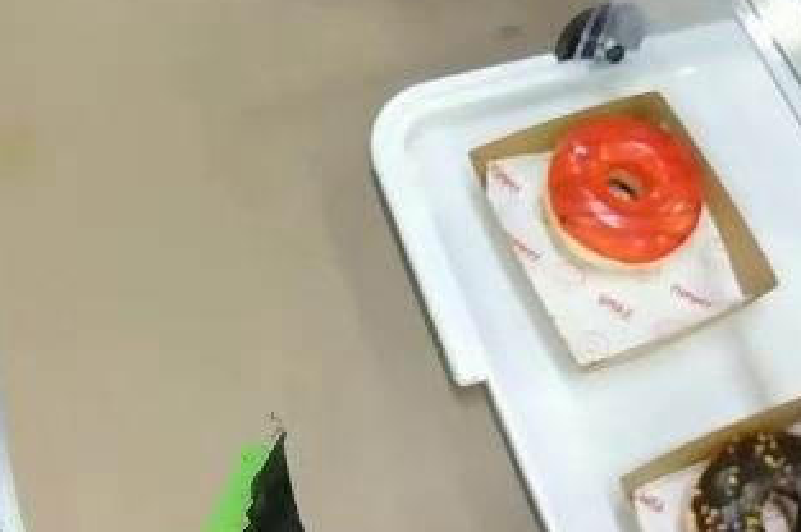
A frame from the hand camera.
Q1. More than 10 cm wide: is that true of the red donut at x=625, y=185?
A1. no

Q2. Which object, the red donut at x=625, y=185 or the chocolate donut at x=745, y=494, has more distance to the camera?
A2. red donut

